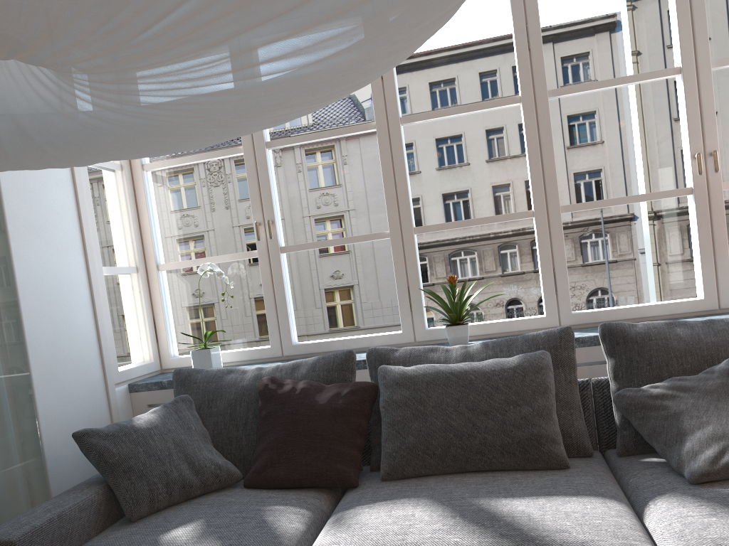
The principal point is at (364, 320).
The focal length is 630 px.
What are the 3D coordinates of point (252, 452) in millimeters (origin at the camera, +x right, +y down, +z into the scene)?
(-445, 526, 2499)

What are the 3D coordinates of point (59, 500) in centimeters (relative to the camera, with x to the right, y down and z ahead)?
(-103, 61, 212)

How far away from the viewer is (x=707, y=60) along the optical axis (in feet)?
8.99

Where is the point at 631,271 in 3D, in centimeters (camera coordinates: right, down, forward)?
(2183, -396, 5155)

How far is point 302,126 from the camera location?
196 feet

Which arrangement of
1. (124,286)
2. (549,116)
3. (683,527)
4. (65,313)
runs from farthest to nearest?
(124,286) > (549,116) > (65,313) > (683,527)

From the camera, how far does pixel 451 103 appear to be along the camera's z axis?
56446 mm

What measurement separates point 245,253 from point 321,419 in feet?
4.01

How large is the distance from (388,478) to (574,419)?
715 millimetres

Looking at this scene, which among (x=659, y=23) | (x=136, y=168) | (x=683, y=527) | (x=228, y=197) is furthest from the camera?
(x=228, y=197)

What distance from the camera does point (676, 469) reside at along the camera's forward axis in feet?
6.38

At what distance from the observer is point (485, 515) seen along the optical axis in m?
1.83

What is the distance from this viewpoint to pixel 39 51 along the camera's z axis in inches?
26.9

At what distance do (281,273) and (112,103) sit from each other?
2293 millimetres

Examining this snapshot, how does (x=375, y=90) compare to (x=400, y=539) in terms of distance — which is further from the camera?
(x=375, y=90)

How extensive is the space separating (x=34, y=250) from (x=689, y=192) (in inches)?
111

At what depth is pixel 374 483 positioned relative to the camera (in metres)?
2.25

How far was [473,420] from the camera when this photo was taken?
7.30ft

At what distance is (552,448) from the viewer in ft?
7.01

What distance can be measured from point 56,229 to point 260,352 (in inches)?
43.8

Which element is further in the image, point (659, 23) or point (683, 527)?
point (659, 23)

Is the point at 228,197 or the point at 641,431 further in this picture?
the point at 228,197

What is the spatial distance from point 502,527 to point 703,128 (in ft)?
6.80
